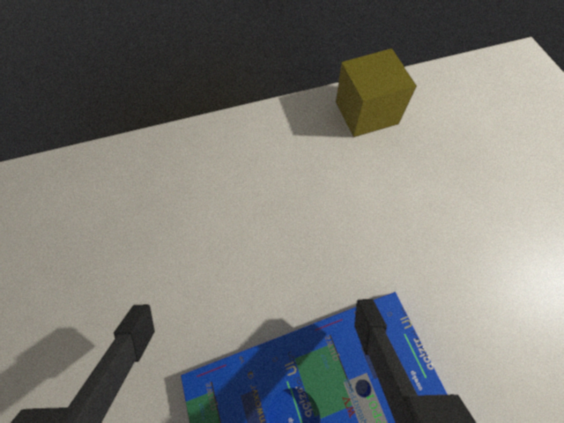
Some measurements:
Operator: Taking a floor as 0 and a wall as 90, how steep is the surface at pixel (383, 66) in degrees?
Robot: 0°.
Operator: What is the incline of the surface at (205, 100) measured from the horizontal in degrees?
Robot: 0°.
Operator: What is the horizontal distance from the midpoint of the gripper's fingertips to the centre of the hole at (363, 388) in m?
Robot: 0.064 metres.
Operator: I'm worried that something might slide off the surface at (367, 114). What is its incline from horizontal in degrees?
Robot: 90°.
